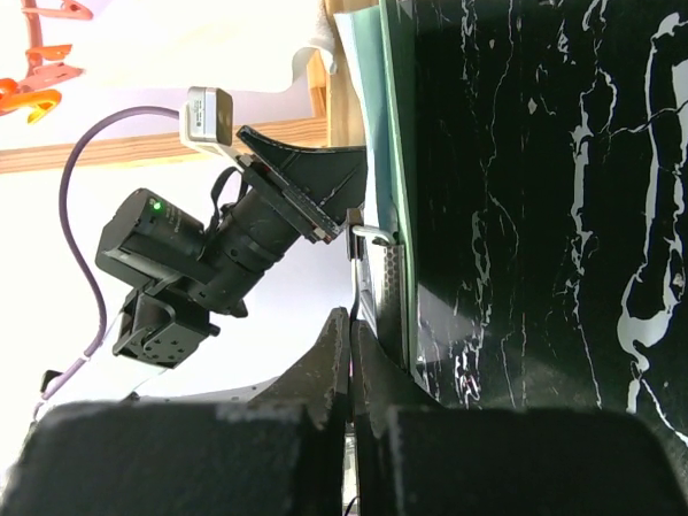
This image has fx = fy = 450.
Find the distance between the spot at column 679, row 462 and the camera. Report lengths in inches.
approximately 5.2 in
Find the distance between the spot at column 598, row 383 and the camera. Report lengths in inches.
approximately 6.6 in
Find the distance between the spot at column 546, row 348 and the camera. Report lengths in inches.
approximately 8.1 in
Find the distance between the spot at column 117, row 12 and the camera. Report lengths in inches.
approximately 17.5 in
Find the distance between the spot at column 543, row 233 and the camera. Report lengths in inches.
approximately 7.6 in
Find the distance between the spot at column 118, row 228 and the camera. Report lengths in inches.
approximately 12.9 in
